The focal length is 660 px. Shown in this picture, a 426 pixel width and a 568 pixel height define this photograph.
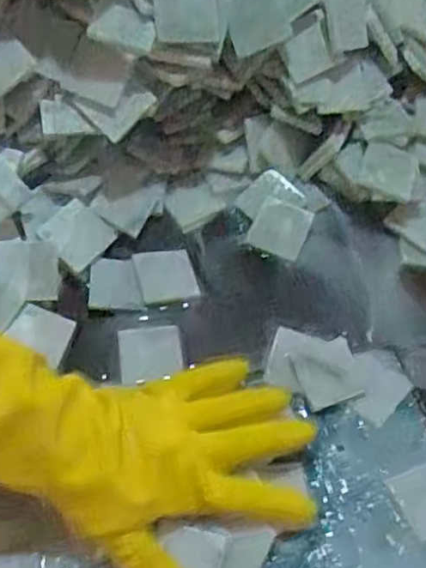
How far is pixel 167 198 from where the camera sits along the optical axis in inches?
24.67

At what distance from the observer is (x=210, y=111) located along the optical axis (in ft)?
2.038

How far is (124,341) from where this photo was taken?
548 millimetres

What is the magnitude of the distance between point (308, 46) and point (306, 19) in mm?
22

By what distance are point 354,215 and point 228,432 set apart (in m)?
0.244

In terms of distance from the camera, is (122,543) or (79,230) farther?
(79,230)

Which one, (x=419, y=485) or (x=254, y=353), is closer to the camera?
(x=419, y=485)

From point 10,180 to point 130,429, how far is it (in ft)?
0.820

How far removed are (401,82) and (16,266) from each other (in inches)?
14.78

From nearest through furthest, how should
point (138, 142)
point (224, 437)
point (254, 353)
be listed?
point (224, 437)
point (254, 353)
point (138, 142)

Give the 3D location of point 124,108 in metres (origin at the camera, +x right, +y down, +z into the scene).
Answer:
(-0.072, -0.142, 0.548)

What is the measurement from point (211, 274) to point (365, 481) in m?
0.222

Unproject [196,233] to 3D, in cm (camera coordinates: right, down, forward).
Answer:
(-1.5, -4.6, 61.4)

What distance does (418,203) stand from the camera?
0.595 metres

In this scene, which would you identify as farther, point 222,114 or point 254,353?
point 222,114

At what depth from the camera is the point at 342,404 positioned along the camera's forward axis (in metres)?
0.526

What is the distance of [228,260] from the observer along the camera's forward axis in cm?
60.2

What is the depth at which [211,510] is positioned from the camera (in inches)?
17.64

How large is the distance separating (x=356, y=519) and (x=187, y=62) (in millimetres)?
373

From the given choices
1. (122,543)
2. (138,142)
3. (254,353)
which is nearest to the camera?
(122,543)

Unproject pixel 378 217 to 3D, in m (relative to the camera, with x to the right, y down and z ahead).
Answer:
(0.149, -0.059, 0.600)

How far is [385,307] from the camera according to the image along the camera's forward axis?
577mm

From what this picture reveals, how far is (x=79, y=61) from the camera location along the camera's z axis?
54.3 cm
